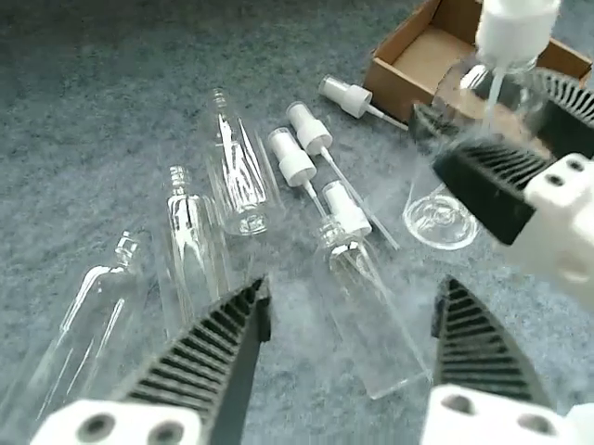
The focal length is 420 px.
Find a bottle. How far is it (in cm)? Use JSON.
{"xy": [248, 203], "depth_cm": 29.5}
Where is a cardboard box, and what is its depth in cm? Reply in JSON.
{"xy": [413, 59], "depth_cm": 39.4}
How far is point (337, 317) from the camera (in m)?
0.26
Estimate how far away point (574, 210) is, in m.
0.12
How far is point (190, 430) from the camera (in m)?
0.07
